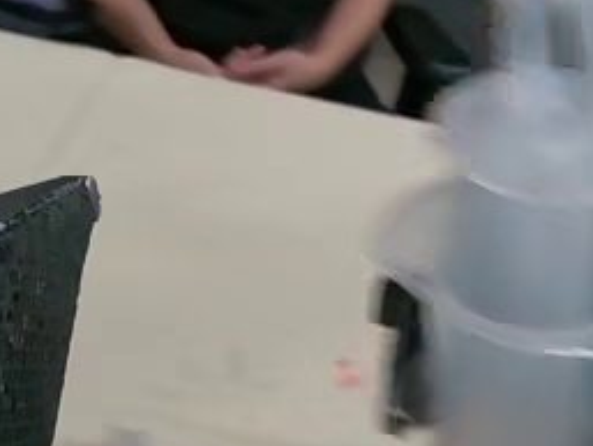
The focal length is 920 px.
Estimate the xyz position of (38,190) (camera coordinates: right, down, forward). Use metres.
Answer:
(-0.026, -0.003, 0.094)

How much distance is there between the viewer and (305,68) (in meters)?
1.106

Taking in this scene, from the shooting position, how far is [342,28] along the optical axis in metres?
1.136

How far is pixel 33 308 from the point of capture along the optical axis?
0.284 ft

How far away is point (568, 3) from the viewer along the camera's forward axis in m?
0.206

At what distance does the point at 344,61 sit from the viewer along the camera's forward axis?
1.143 m

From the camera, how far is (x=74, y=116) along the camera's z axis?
61.2 centimetres

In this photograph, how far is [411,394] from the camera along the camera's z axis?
18.1 centimetres

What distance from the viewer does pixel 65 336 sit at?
0.097m

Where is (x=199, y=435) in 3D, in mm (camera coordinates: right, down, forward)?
(-40, 88, 388)

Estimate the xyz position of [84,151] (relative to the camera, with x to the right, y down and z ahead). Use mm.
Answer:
(-133, -45, 575)

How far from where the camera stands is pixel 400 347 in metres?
0.182
